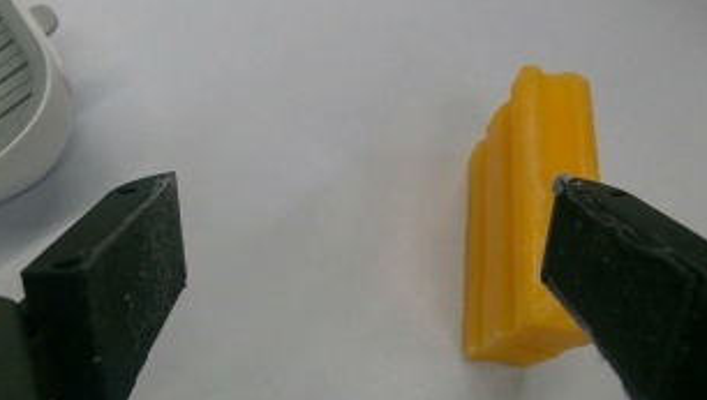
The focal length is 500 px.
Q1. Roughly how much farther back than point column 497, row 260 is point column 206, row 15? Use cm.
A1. 10.3 cm

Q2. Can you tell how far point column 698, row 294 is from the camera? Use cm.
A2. 7.0 cm

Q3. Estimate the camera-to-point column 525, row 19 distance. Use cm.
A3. 31.8 cm

